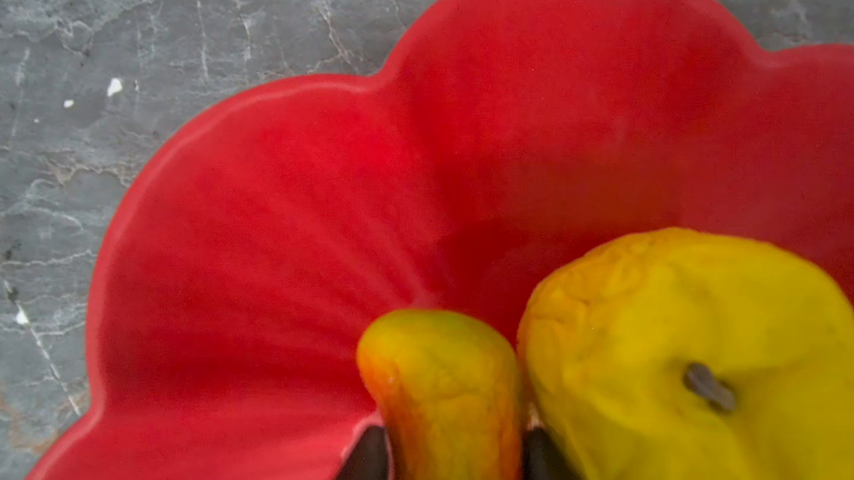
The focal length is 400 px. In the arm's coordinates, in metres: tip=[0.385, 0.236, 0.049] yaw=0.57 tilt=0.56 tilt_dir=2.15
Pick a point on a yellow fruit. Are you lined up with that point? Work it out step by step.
Yellow fruit: at (438, 368)
Spot straight below the gripper: (460, 439)
Offset right in the picture ~ -0.004 m
Offset up in the picture ~ 0.019 m
Picture right, in the arm's axes = (cos(yaw), sin(yaw)) = (cos(0.57), sin(0.57)) = (0.842, 0.540)
Picture up, in the arm's axes = (-sin(yaw), cos(yaw)) = (-0.540, 0.842)
Move = offset right * picture right + offset up * picture up = -0.004 * (0.842, 0.540) + 0.019 * (-0.540, 0.842) = (-0.014, 0.014) m
Target = tip + move = (0.385, 0.236) + (-0.014, 0.014) = (0.371, 0.250) m
Distance to move = sqrt((-0.014)**2 + 0.014**2) = 0.01980 m
Lined up (within 0.02 m)? 0.01980 < 0.02, so yes
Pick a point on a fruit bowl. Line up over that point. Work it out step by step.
Fruit bowl: at (577, 109)
Spot straight below the gripper: (460, 439)
Offset right in the picture ~ 0.031 m
Offset up in the picture ~ 0.075 m
Picture right, in the arm's axes = (cos(yaw), sin(yaw)) = (cos(0.57), sin(0.57)) = (0.842, 0.540)
Picture up, in the arm's axes = (-sin(yaw), cos(yaw)) = (-0.540, 0.842)
Move = offset right * picture right + offset up * picture up = 0.031 * (0.842, 0.540) + 0.075 * (-0.540, 0.842) = (-0.014, 0.080) m
Target = tip + move = (0.385, 0.236) + (-0.014, 0.080) = (0.371, 0.316) m
Distance to move = sqrt((-0.014)**2 + 0.080**2) = 0.081 m
Lined up to begin with (within 0.02 m)? 0.081 >= 0.02, so no
